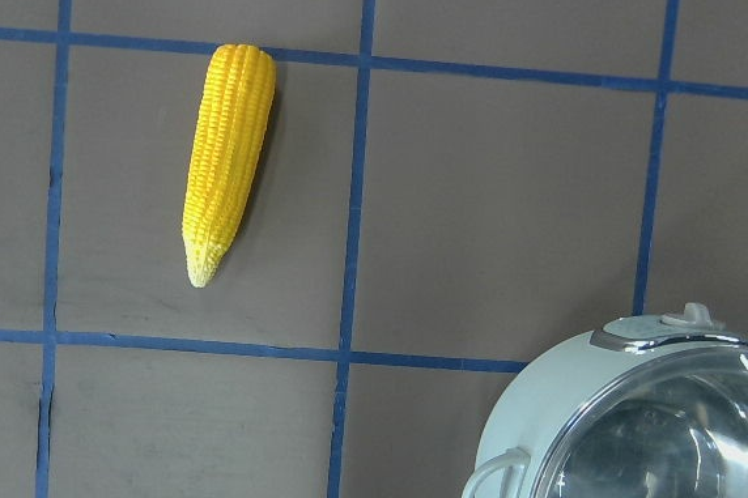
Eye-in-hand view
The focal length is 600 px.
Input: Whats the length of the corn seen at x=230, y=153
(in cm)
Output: 18.5 centimeters end to end.
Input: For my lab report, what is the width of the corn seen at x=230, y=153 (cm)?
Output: 5.0 centimeters or so.
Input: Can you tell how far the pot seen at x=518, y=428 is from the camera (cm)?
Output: Somewhere near 41.1 centimeters.
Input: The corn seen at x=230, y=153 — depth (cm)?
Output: 44.6 centimeters or so.
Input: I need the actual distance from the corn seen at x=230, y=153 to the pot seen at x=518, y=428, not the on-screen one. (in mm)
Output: Roughly 283 millimeters in a straight line.
